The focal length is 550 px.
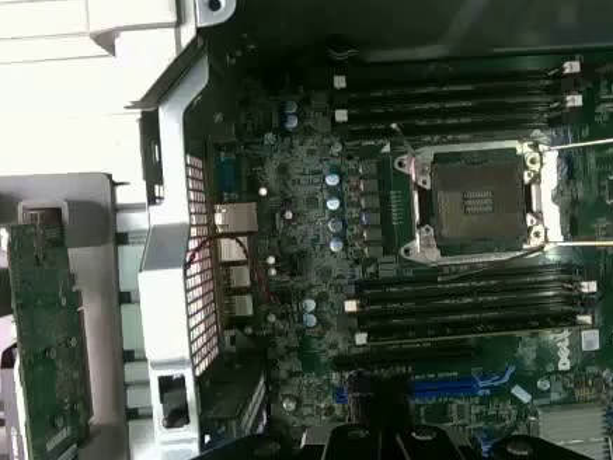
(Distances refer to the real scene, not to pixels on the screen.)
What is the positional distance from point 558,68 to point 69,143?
322 millimetres

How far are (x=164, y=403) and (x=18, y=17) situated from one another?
0.30 meters

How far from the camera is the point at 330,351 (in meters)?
0.35

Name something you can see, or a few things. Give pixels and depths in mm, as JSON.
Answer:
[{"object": "open CPU socket", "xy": [477, 201], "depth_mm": 344}, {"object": "gpu", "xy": [48, 342], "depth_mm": 323}]

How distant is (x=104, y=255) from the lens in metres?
0.38

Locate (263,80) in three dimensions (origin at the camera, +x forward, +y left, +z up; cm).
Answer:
(35.2, 2.7, 9.4)

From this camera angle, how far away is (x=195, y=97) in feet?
0.73

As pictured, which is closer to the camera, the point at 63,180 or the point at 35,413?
the point at 35,413

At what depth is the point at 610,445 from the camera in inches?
13.51

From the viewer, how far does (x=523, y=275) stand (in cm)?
34.3

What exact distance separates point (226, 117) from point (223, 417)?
169 millimetres

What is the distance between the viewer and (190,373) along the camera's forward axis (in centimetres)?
20.8

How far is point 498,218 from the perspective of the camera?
344 millimetres

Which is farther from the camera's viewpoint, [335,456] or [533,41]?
[533,41]

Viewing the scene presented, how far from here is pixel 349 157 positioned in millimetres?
350

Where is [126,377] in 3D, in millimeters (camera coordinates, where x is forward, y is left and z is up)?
(381, 121, -100)

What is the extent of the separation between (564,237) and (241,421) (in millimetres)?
222

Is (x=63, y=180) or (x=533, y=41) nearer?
(x=533, y=41)
